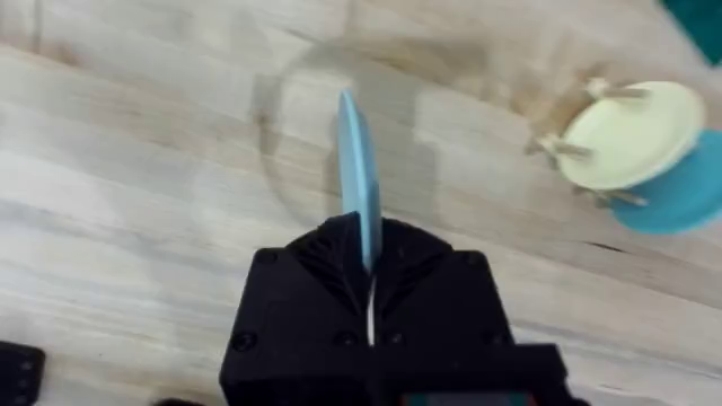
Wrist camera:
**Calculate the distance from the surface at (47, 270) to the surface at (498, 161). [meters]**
0.46 meters

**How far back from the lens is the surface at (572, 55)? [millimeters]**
408 millimeters

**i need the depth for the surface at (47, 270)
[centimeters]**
41 centimeters

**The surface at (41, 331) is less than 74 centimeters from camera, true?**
yes

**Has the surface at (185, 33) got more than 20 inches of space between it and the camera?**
no

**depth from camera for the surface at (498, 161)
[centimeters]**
43 centimeters

